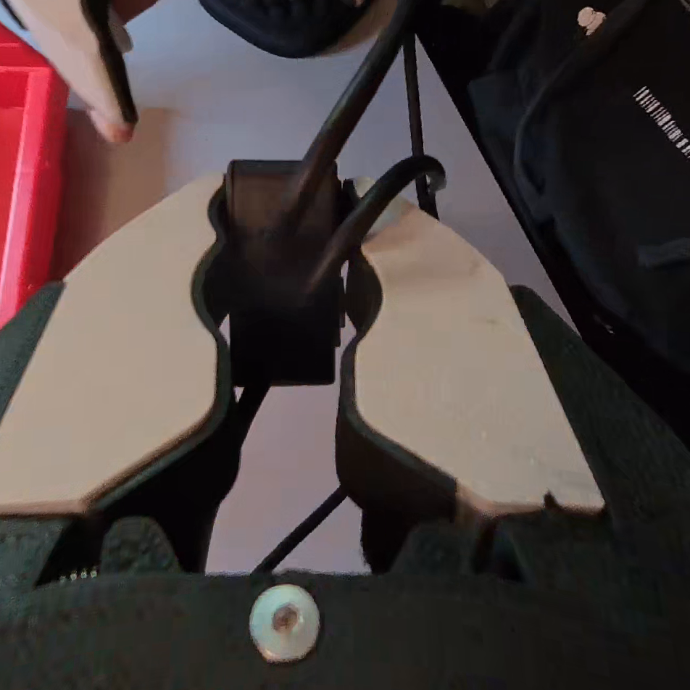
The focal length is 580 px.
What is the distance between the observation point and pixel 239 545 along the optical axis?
0.383 meters

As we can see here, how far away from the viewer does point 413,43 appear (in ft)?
1.219

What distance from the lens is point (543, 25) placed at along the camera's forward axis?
0.330 m

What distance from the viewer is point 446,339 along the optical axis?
87 millimetres

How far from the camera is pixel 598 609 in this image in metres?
0.063

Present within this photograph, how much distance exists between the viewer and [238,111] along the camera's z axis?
375 mm

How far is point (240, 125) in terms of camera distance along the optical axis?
37.5 centimetres

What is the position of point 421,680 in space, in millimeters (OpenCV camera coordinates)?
(6, 25, 54)

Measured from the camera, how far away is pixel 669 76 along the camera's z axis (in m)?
0.288

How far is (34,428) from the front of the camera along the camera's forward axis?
0.071 metres

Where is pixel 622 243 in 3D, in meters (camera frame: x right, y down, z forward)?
(0.160, -0.066, 0.352)
